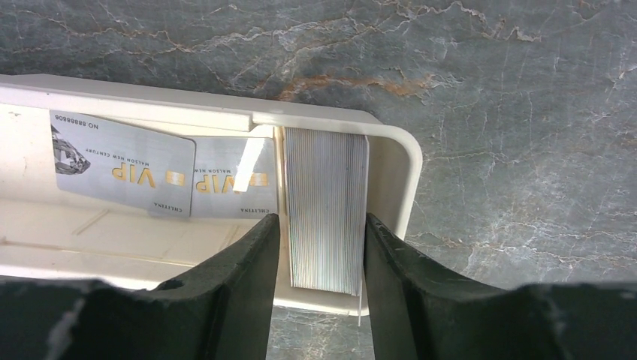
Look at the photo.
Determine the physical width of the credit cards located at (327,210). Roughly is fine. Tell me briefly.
Around 0.03 meters, I'd say.

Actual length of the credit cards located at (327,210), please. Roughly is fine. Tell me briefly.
Somewhere around 0.07 meters.

